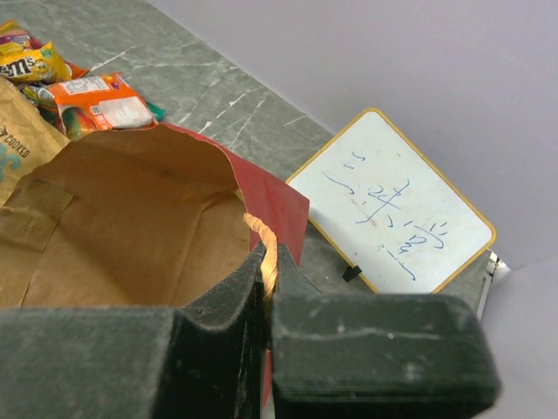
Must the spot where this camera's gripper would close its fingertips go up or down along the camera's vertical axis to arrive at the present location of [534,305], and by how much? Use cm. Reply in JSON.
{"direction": "down", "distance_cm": 15.3}

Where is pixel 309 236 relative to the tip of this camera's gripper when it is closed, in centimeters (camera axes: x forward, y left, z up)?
(44.2, -4.4, -3.5)

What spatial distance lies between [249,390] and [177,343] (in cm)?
4.4

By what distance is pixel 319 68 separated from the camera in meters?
0.636

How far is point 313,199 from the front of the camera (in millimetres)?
576

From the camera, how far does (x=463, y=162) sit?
60.9 cm

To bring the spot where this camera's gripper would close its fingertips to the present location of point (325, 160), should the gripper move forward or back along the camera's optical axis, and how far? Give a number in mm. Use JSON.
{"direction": "forward", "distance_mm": 429}

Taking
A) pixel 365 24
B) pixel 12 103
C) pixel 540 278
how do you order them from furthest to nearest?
1. pixel 540 278
2. pixel 365 24
3. pixel 12 103

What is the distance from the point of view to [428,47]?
1.674ft

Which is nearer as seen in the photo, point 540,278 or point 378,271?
point 378,271

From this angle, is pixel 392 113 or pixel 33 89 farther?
pixel 392 113

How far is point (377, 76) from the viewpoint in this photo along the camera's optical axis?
1.925 ft

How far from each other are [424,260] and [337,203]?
16.6cm

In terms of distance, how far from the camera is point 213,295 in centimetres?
8.9

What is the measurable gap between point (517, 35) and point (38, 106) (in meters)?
0.656

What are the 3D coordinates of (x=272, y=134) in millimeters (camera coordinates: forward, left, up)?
(668, 25, 140)

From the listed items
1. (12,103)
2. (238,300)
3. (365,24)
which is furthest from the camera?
(365,24)

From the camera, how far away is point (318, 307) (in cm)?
3.4

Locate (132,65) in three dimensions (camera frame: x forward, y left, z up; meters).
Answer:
(0.645, 0.291, 0.267)

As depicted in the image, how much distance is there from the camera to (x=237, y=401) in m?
0.065

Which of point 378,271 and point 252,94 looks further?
point 252,94

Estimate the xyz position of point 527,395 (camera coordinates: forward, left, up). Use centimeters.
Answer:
(48.5, -34.7, -27.0)

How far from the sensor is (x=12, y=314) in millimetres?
34

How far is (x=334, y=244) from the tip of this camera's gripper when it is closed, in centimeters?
42.9

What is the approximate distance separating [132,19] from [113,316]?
2.714ft

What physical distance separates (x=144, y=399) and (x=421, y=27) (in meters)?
0.583

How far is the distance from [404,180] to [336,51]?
254 mm
